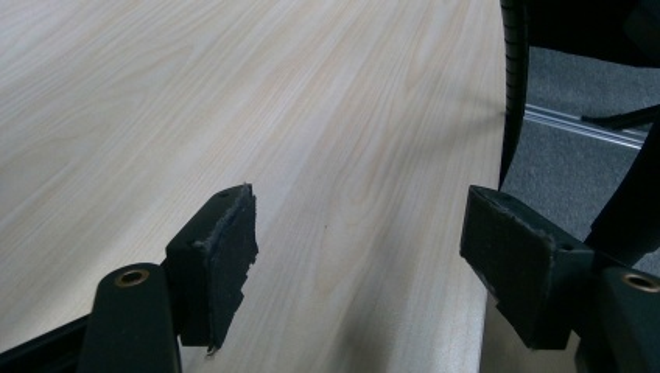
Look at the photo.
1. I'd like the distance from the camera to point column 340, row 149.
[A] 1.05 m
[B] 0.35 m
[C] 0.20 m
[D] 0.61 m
[C] 0.20 m
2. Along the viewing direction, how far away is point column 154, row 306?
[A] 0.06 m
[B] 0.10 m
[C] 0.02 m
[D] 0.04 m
[A] 0.06 m
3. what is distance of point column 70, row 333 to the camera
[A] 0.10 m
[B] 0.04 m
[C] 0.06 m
[C] 0.06 m
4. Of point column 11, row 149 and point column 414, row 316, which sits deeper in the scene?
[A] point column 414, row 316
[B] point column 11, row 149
[B] point column 11, row 149
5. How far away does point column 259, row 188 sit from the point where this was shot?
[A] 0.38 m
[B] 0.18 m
[B] 0.18 m
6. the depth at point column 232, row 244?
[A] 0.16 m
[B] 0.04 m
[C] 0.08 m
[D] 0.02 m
[C] 0.08 m
